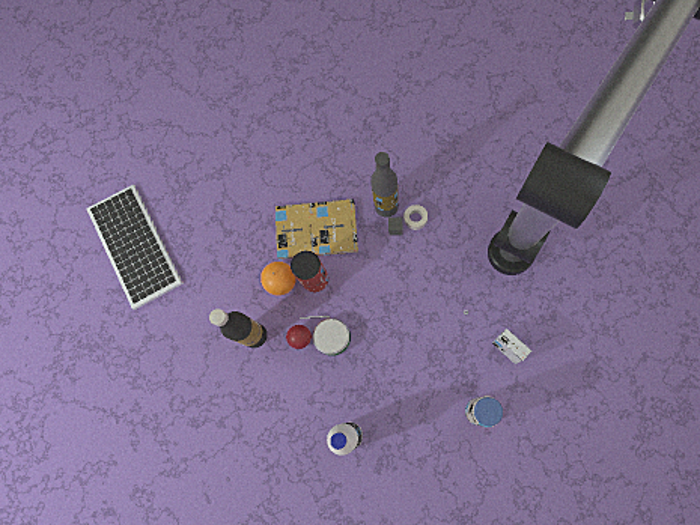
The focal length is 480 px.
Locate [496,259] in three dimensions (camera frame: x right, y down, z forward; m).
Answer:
(0.343, -0.007, 1.092)

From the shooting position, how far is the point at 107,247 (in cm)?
123.6

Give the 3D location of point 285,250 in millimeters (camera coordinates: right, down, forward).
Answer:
(-155, -28, 1180)

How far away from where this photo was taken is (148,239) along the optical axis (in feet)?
4.036

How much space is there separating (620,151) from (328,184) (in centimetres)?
74.5

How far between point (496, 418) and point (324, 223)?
60.9 centimetres

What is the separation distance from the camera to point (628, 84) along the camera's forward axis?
66.7cm

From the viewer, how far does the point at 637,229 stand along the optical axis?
3.642 feet

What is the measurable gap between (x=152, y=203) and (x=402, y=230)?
64.3cm

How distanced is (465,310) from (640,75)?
1.920ft

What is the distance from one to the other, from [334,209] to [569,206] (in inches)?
26.71

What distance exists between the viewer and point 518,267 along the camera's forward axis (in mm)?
1081

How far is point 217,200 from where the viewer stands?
125.8 centimetres

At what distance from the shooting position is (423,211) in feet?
3.826

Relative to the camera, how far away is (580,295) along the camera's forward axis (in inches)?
42.44

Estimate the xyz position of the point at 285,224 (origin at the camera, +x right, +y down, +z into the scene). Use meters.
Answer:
(-0.156, -0.091, 1.201)

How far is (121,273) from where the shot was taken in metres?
1.208

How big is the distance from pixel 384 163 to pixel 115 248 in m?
0.714
